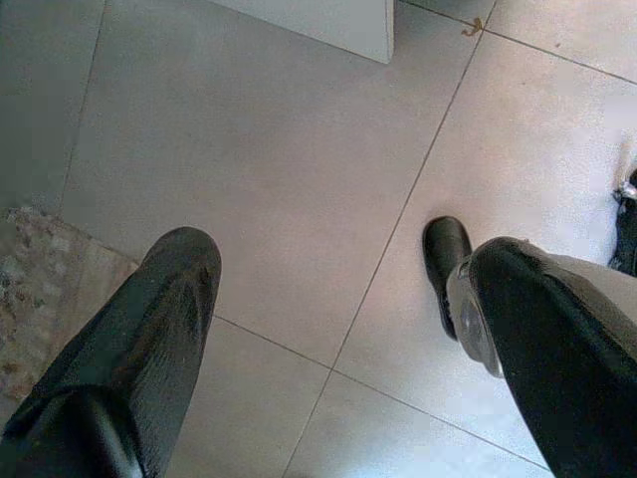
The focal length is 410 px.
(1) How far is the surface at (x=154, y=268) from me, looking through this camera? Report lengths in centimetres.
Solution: 8.0 cm.
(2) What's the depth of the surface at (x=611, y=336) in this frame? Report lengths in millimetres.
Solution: 62 mm.
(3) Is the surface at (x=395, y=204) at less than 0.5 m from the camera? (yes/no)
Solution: No.
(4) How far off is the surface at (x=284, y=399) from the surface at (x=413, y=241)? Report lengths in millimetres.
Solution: 358 mm.
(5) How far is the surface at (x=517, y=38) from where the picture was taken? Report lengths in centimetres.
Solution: 56.4 cm.
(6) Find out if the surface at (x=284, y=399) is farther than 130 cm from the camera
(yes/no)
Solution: No.
